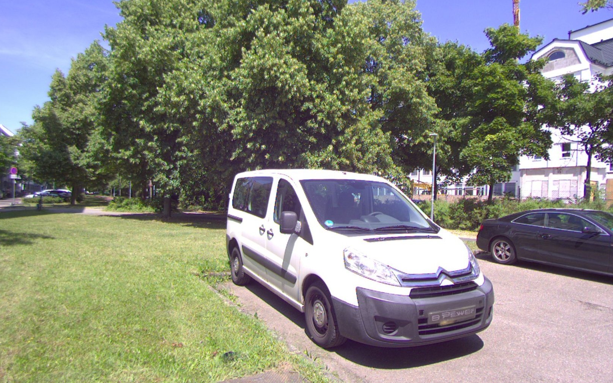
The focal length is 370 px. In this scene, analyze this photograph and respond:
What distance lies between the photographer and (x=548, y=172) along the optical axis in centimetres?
4505

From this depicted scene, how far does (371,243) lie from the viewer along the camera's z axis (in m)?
3.63

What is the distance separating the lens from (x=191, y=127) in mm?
15530

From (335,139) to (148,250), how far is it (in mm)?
7841

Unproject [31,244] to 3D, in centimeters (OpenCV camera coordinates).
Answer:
(-489, 92, 651)

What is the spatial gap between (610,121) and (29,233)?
23348 mm

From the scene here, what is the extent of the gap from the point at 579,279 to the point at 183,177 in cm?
1555

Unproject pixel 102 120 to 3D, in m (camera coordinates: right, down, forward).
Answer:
(-10.15, -3.38, 18.39)

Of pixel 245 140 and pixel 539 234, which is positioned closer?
pixel 539 234

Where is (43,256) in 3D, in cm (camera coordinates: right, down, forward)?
(-424, 100, 589)

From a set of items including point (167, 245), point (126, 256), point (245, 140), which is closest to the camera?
point (126, 256)

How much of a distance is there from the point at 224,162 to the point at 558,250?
1113 cm

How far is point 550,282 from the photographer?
6.86 metres

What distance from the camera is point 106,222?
610 inches

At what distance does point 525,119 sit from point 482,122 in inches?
147

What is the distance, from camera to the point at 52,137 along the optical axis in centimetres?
3211

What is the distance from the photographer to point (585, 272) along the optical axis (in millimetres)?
7842

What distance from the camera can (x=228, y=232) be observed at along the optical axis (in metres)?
6.54

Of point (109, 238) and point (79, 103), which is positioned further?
point (79, 103)

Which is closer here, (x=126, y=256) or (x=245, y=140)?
(x=126, y=256)

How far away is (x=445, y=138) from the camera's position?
2173 centimetres

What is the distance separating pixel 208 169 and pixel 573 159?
43681mm

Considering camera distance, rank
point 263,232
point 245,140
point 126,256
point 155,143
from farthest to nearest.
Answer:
point 155,143, point 245,140, point 126,256, point 263,232
